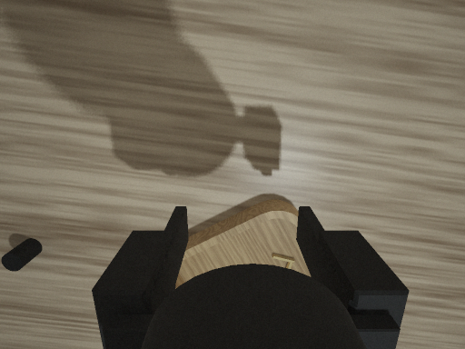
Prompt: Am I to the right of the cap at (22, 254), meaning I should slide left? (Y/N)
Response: Y.

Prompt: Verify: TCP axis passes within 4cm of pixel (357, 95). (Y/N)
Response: N.

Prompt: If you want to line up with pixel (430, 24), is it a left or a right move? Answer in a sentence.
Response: The side of the gripper that pixel (430, 24) is on is the right.

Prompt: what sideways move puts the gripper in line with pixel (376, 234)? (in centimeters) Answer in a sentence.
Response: The horizontal offset in the image from the tool tip to pixel (376, 234) is 11.6cm right.

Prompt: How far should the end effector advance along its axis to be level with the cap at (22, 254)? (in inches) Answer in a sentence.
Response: For the fingertips to be even with the cap at (22, 254), the arm must advance 1.8in.

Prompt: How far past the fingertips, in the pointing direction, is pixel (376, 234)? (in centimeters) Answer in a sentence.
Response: The along-axis distance from the fingertips to pixel (376, 234) works out to 6.5cm.

